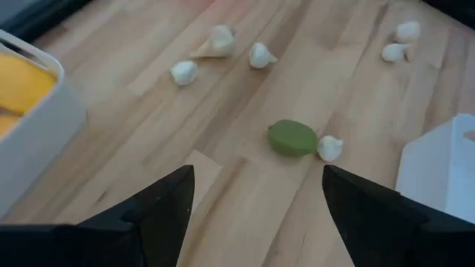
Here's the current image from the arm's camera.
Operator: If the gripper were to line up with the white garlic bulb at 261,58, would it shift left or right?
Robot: right
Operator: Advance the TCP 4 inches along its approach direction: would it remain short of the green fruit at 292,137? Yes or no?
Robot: yes
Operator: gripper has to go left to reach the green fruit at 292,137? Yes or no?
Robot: no
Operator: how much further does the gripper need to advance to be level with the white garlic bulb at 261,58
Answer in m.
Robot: about 0.26 meters
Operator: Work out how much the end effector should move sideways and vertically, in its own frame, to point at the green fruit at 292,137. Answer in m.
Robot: right by 0.05 meters, then down by 0.04 meters
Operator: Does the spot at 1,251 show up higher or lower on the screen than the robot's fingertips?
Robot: lower
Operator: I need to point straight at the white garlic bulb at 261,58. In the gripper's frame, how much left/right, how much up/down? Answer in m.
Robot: right by 0.02 meters, then up by 0.04 meters
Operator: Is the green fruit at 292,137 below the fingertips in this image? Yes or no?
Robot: no
